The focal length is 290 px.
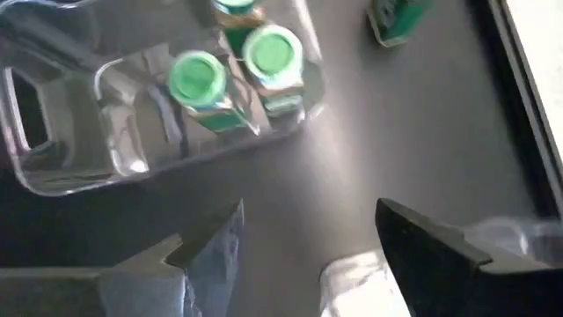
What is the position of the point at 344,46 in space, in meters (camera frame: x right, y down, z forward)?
(0.072, -0.140, 0.351)

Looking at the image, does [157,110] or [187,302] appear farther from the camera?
[157,110]

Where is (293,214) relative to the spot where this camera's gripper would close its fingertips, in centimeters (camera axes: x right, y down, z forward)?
(-0.1, 4.4, 22.1)

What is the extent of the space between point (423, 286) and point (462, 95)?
33.4cm

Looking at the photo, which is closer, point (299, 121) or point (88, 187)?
point (88, 187)

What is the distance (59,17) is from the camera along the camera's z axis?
259mm

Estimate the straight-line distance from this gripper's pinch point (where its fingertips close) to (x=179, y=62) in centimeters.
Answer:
16.9

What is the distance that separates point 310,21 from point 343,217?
0.242 meters

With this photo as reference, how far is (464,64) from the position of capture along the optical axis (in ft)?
1.121

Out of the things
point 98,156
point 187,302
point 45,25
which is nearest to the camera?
point 187,302

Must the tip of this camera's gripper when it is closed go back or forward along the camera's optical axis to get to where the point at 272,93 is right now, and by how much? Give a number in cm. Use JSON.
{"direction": "forward", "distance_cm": 13.2}

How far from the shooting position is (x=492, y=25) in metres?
0.332

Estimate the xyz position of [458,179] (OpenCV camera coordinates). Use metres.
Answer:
(0.200, 0.022, 0.328)

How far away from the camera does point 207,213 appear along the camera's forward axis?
335mm

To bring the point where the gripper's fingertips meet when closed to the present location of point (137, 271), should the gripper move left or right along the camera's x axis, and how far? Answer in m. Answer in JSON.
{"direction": "left", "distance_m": 0.040}

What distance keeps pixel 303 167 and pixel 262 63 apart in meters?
0.149

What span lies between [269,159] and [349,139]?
0.097 metres

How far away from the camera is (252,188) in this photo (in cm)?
33.6

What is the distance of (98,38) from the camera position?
0.297 meters

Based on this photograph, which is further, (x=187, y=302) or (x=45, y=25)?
(x=45, y=25)

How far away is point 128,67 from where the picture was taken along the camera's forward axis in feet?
1.119

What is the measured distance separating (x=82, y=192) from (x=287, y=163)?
0.251 m

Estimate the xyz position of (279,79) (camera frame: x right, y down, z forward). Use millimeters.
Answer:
(-5, -62, 220)

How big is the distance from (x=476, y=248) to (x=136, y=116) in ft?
1.220

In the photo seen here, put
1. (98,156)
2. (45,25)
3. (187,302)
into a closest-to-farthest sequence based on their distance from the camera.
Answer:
1. (187,302)
2. (45,25)
3. (98,156)

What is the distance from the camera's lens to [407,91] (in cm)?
34.2

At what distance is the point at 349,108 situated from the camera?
34.2cm
